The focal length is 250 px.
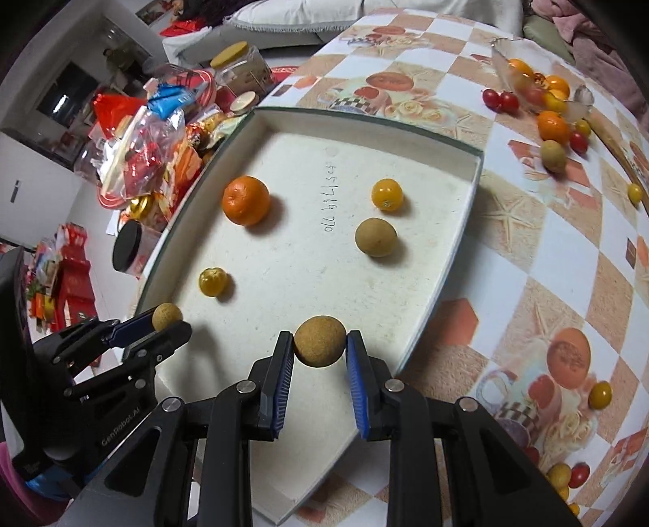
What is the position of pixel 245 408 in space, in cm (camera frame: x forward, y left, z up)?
(6.9, 2.3, -4.2)

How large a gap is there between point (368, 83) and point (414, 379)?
10.97 inches

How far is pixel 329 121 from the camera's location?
17.6 centimetres

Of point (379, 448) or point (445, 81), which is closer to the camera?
point (379, 448)

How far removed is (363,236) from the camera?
14.6cm

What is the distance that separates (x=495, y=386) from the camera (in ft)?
0.389

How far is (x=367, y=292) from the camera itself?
0.157 metres

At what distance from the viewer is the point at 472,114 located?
16.0cm

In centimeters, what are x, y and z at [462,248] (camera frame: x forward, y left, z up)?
(14.6, -9.6, 1.9)

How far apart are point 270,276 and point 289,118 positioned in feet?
0.479

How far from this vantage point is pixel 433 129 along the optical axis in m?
0.170

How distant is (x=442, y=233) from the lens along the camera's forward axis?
0.150m

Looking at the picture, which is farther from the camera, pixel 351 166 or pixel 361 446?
pixel 351 166

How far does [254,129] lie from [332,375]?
23.2cm

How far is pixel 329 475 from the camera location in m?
0.138

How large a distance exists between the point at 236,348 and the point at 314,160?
16.6 cm

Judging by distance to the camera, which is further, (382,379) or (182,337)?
(182,337)

